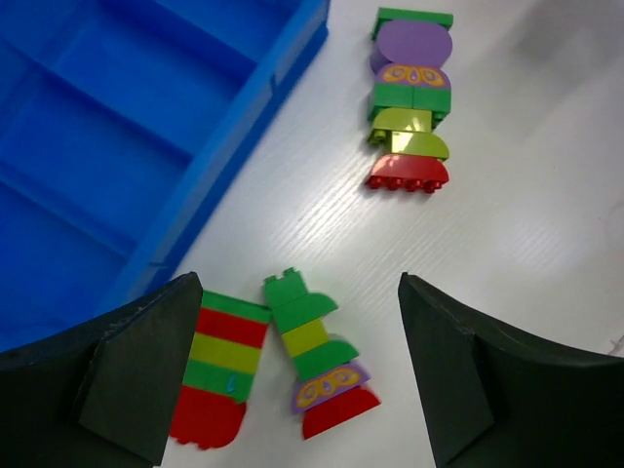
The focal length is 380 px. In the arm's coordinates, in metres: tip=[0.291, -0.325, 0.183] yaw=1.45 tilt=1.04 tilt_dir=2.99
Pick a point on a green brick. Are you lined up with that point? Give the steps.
Green brick: at (386, 95)
Going straight down, the gripper lands at: (297, 291)
Gap right in the image ≈ 0.071 m
Gap up in the image ≈ 0.155 m
Image right, in the arm's axes = (cos(yaw), sin(yaw)) = (cos(1.45), sin(1.45)) = (0.121, 0.993)
Image up, in the arm's axes = (-sin(yaw), cos(yaw)) = (-0.993, 0.121)
Move = gap right × image right + gap up × image up = 0.071 × (0.121, 0.993) + 0.155 × (-0.993, 0.121) = (-0.145, 0.089) m
New position = tip + move = (0.291, -0.325) + (-0.145, 0.089) = (0.146, -0.236) m
Distance to move = √((-0.145)² + 0.089²) = 0.170 m
Lined up (within 0.02 m)? 0.170 ≥ 0.02, so no
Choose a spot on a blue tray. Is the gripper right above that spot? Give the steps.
Blue tray: at (139, 102)
Going straight down, the gripper lands at: (297, 291)
Gap right in the image ≈ -0.135 m
Gap up in the image ≈ 0.160 m
Image right, in the arm's axes = (cos(yaw), sin(yaw)) = (cos(1.45), sin(1.45)) = (0.121, 0.993)
Image up, in the arm's axes = (-sin(yaw), cos(yaw)) = (-0.993, 0.121)
Move = gap right × image right + gap up × image up = -0.135 × (0.121, 0.993) + 0.160 × (-0.993, 0.121) = (-0.175, -0.115) m
New position = tip + move = (0.291, -0.325) + (-0.175, -0.115) = (0.116, -0.440) m
Distance to move = √((-0.175)² + (-0.115)²) = 0.209 m
Lined up (within 0.02 m)? 0.209 ≥ 0.02, so no
